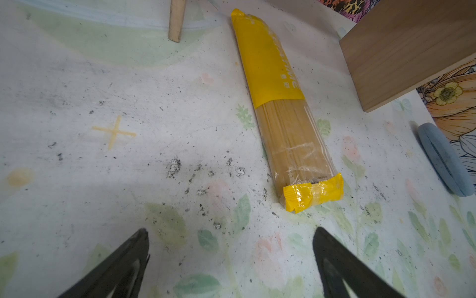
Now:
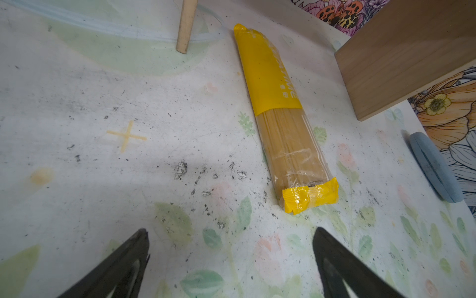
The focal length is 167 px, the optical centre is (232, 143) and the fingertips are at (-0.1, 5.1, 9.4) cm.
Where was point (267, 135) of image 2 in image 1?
[267, 129]
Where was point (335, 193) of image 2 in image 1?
[340, 190]
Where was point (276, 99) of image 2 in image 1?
[277, 90]
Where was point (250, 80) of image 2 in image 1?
[248, 70]
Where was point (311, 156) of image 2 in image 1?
[314, 150]
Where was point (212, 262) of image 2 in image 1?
[207, 265]
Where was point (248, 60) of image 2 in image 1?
[246, 49]
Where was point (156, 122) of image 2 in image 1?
[146, 117]
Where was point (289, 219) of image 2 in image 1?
[291, 218]
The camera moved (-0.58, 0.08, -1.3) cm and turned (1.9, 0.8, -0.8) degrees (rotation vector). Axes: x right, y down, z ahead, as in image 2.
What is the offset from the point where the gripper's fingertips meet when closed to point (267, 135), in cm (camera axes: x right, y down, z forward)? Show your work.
Same point in image 1: (267, 129)
Lens distortion: small
Without the rotation = (267, 129) rotated by (-1.9, -0.8, 0.8) degrees = (265, 135)
Parallax in x = 265 - 267 = -2 px, too small to triangulate
Depth ≈ 22.0 cm
Right of the camera = (x - centre x) · depth / focal length = (267 - 232) · 22.0 / 167 = 4.6 cm
Down from the camera = (y - centre y) · depth / focal length = (135 - 143) · 22.0 / 167 = -1.1 cm
From the fingertips = (right, down, depth) - fingertips = (4.6, -1.1, 22.0) - (-0.1, 5.1, 9.4) = (4.7, -6.2, 12.6) cm
Would closing now pinch that exact spot? no
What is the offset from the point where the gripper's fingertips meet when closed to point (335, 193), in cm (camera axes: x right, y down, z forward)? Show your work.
Same point in image 1: (340, 190)
Lens distortion: small
Without the rotation = (340, 190) rotated by (-1.9, -0.8, 0.8) degrees = (337, 197)
Parallax in y = 197 - 193 = 4 px, too small to triangulate
Depth ≈ 21.4 cm
Right of the camera ≈ 13.3 cm
Down from the camera ≈ 6.0 cm
From the fingertips = (right, down, depth) - fingertips = (13.3, 6.0, 21.4) - (-0.1, 5.1, 9.4) = (13.4, 0.9, 12.0) cm
Would closing now pinch that exact spot? no
